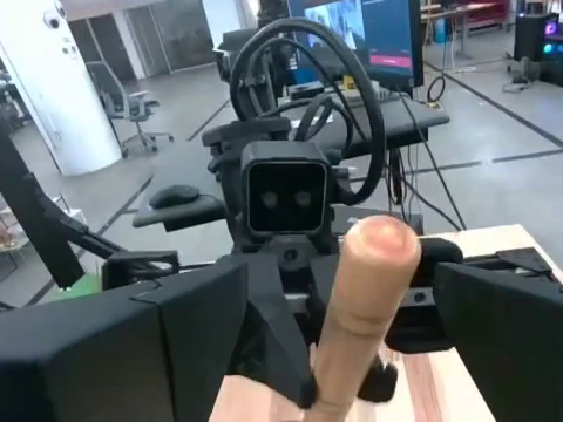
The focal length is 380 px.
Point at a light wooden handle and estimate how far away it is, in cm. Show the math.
Location: (361, 299)
Edge pixels: (327, 313), (387, 328)
Apparent size = sqrt((387 - 327)^2 + (328 - 313)^2) = 62 px
Physical size ≈ 1.8 cm
Distance from the camera = focal length * physical size / apparent size = 380 * 1.8 / 62 = 11.0 cm
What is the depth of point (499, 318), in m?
0.083
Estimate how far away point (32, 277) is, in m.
2.503
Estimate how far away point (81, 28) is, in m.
4.694
